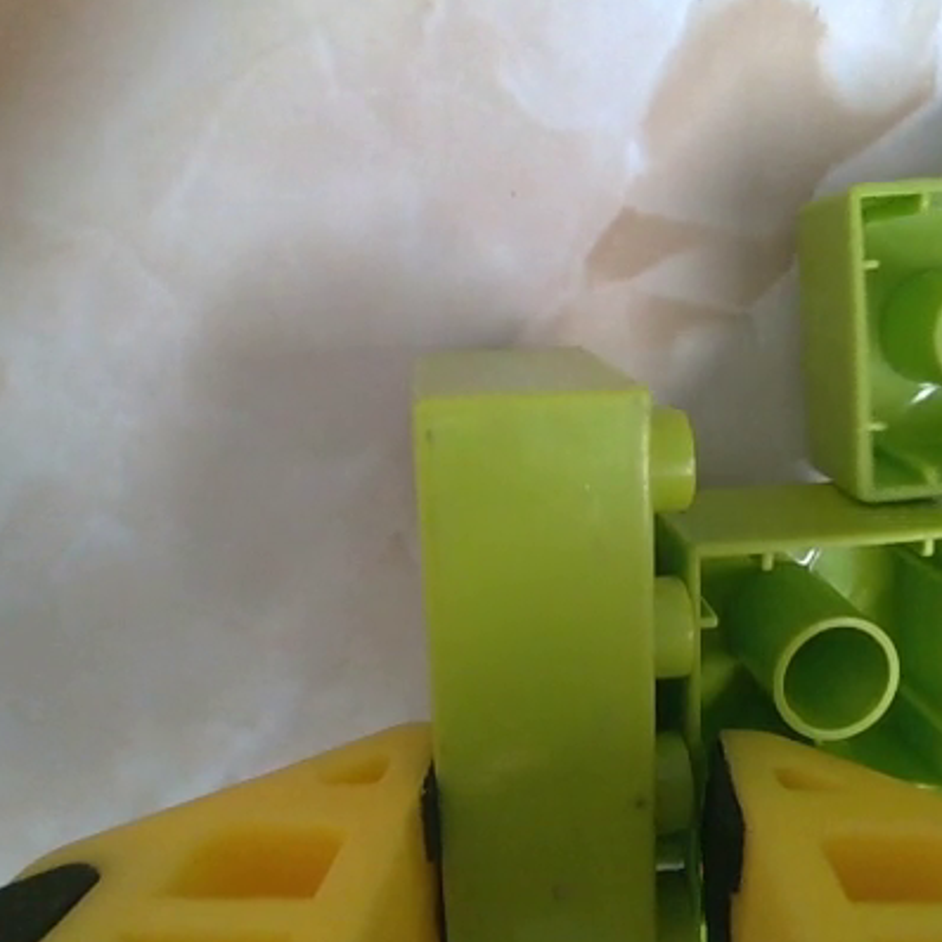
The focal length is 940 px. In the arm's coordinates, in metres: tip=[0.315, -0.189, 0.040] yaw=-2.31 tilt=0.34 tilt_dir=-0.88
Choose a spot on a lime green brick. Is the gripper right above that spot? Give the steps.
Lime green brick: at (536, 618)
Spot straight below the gripper: (584, 776)
Offset right in the picture ≈ -0.005 m
Offset up in the picture ≈ 0.021 m
Picture right, in the arm's axes = (cos(yaw), sin(yaw)) = (cos(-2.31), sin(-2.31)) = (-0.674, -0.739)
Picture up, in the arm's axes = (-sin(yaw), cos(yaw)) = (0.739, -0.674)
Move = offset right * picture right + offset up * picture up = -0.005 * (-0.674, -0.739) + 0.021 * (0.739, -0.674) = (0.019, -0.010) m
New position = tip + move = (0.315, -0.189) + (0.019, -0.010) = (0.334, -0.199) m
Length of the move = sqrt(0.019^2 + (-0.010)^2) = 0.021 m
Lined up (within 0.02 m)? 0.021 >= 0.02, so no
